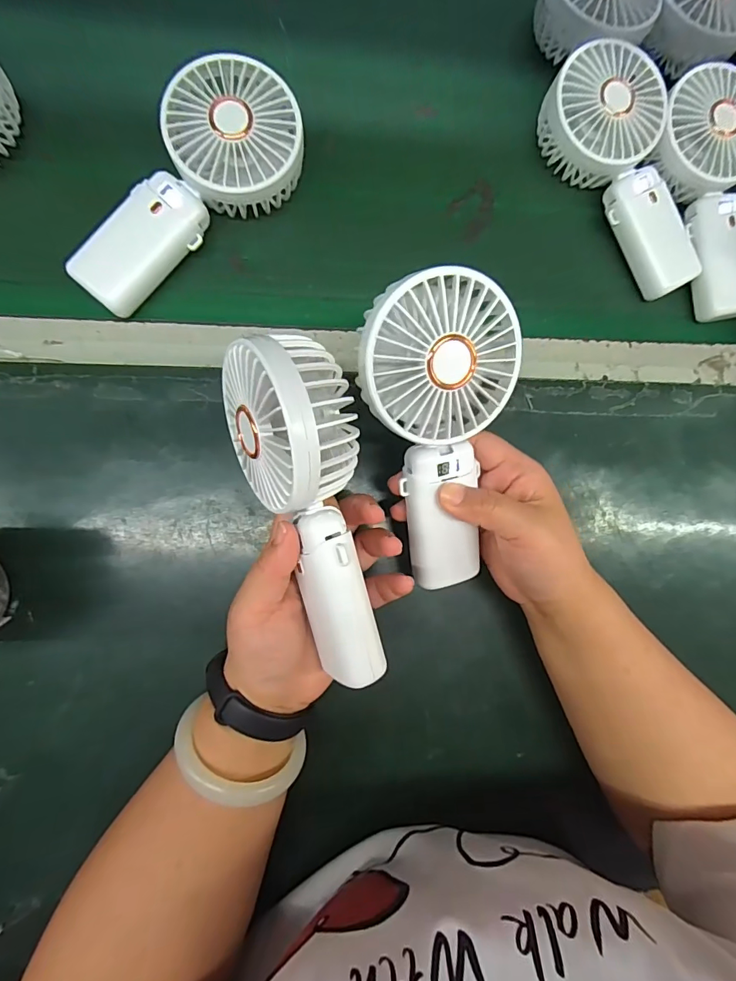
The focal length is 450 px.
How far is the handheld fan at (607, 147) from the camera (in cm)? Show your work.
Edge pixels: (595, 40), (647, 301)
Actual span: about 20.4 cm
Apparent span = sqrt((647 - 595)^2 + (301 - 40)^2) = 266 px
Distance from the camera = focal length * actual span / apparent span = 450 * 20.4 / 266 = 34.5 cm
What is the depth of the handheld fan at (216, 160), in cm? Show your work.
Edge pixels: (269, 67), (125, 319)
Actual span: about 19.3 cm
Apparent span = sqrt((269 - 125)^2 + (319 - 67)^2) = 290 px
Distance from the camera = focal length * actual span / apparent span = 450 * 19.3 / 290 = 29.9 cm
